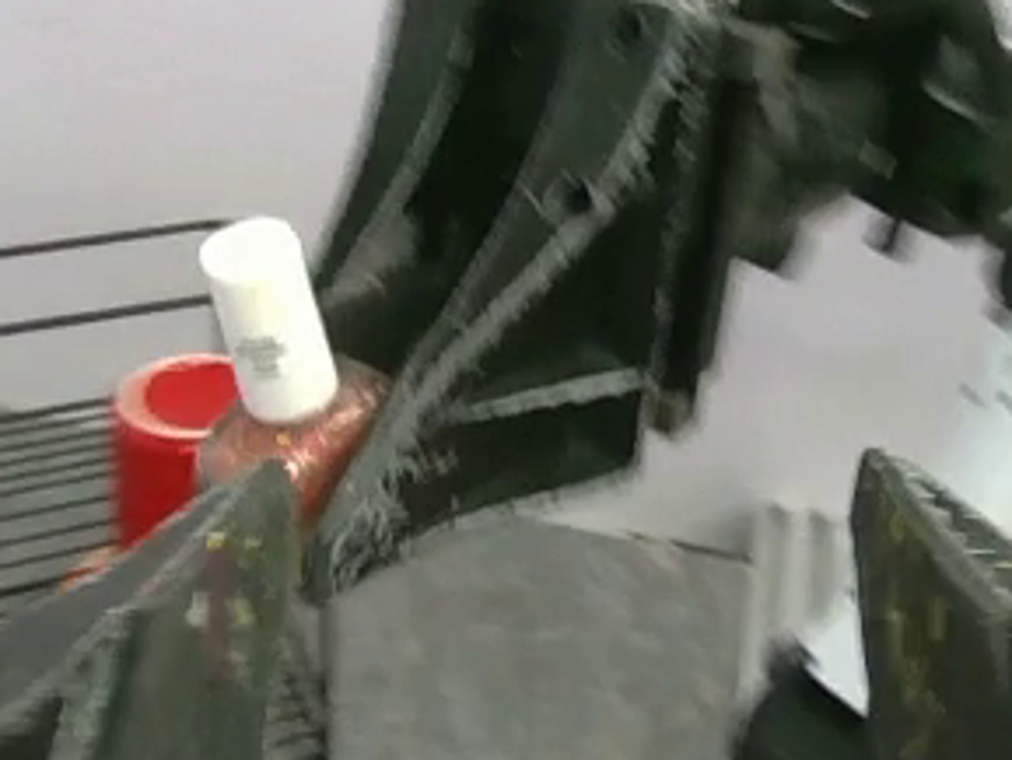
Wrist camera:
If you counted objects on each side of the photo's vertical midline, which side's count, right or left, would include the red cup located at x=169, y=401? left
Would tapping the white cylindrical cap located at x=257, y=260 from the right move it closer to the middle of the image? no
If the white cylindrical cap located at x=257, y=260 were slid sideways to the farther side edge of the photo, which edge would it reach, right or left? right
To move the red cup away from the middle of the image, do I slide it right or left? left
